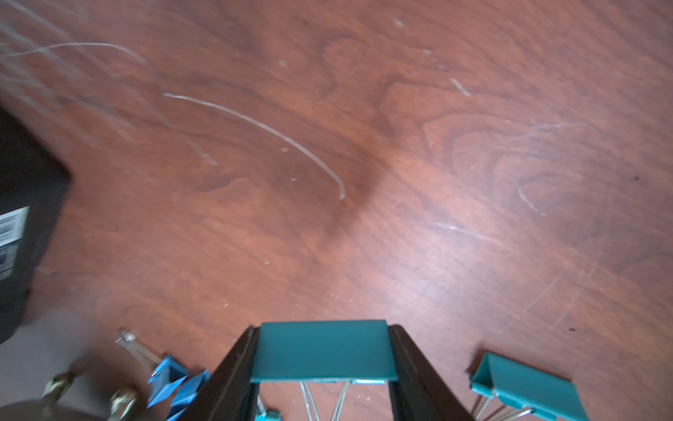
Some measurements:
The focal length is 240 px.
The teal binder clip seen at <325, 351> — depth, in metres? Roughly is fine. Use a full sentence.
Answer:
The teal binder clip seen at <325, 351> has a depth from the camera of 0.08 metres.
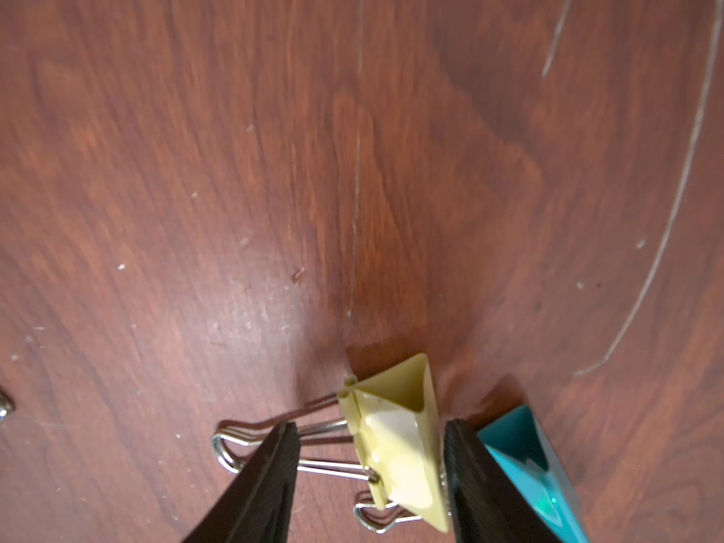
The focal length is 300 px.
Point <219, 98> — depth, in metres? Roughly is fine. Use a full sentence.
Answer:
Point <219, 98> has a depth from the camera of 0.07 metres.
